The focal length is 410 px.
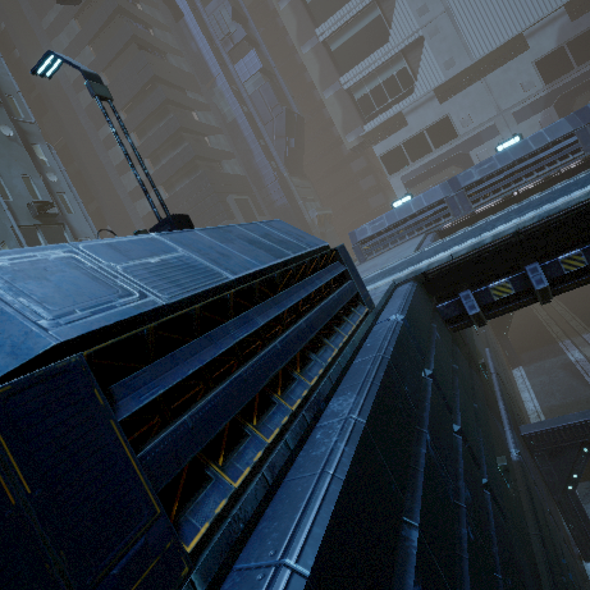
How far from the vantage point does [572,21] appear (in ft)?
139

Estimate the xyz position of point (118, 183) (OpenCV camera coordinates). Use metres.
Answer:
(-17.41, -10.90, 39.16)

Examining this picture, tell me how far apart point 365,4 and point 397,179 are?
728 inches

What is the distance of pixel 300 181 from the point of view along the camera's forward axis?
4886 cm

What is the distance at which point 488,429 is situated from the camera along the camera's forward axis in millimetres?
8728

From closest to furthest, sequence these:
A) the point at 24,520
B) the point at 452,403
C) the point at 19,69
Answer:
1. the point at 24,520
2. the point at 452,403
3. the point at 19,69

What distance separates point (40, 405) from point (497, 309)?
9.63m

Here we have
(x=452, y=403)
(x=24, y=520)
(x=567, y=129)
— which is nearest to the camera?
(x=24, y=520)

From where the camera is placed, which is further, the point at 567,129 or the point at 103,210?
the point at 103,210

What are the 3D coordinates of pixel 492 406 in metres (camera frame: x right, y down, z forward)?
(5.93, 3.40, 12.90)

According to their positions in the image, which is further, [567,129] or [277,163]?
[277,163]

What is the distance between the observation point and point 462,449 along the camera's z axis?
5.88 meters

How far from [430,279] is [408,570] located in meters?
7.15

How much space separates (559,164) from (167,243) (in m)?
22.4

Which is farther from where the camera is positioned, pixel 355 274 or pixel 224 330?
pixel 355 274

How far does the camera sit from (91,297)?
92.0 inches

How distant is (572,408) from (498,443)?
16194 mm

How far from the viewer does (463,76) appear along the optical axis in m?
45.3

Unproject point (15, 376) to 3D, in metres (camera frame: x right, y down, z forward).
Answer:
(-1.26, 0.37, 1.74)

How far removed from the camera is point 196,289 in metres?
3.02

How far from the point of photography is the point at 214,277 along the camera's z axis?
11.1 ft

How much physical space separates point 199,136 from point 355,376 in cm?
4065

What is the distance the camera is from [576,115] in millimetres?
20664
